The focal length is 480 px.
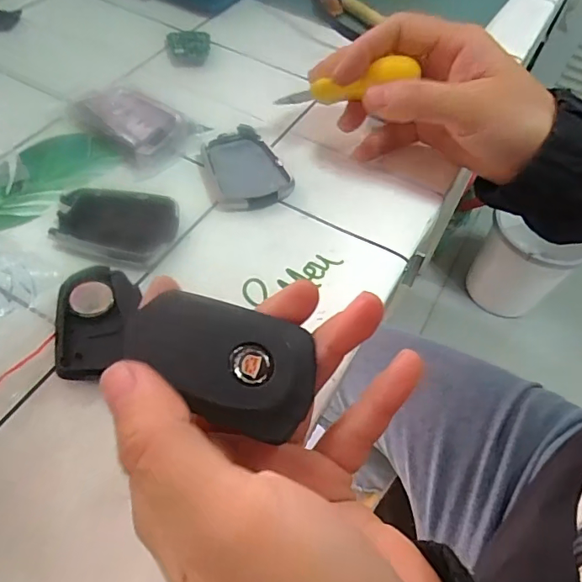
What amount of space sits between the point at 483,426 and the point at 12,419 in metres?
0.36

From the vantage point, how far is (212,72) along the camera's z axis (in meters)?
0.33

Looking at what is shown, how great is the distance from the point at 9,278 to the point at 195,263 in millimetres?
80

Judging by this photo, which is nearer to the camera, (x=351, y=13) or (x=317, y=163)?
(x=317, y=163)

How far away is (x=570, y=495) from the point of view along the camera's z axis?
279 millimetres

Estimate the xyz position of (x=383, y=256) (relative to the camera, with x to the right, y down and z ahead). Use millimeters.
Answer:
(48, -18, 245)

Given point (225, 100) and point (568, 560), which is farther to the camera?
point (225, 100)

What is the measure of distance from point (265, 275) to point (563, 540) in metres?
0.22

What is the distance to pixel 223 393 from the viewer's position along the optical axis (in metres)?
0.14

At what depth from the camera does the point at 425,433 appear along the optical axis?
16.93 inches

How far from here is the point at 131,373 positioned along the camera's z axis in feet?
0.40

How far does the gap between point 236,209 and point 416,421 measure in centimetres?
28.2

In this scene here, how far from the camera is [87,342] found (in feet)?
0.66

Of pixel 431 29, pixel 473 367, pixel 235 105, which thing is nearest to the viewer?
pixel 431 29

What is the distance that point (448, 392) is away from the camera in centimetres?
44.0

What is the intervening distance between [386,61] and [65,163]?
18.4 cm

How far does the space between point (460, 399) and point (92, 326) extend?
34.1 centimetres

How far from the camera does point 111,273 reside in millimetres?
219

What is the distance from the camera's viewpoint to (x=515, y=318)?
111.7cm

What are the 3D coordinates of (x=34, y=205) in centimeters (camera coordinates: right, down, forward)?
(-13.5, -4.5, 25.0)

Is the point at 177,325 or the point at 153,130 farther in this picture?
the point at 153,130

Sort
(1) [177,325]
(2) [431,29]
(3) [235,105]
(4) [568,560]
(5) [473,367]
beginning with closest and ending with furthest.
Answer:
(1) [177,325] → (2) [431,29] → (4) [568,560] → (3) [235,105] → (5) [473,367]

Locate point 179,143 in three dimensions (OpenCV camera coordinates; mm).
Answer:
(-65, -85, 276)
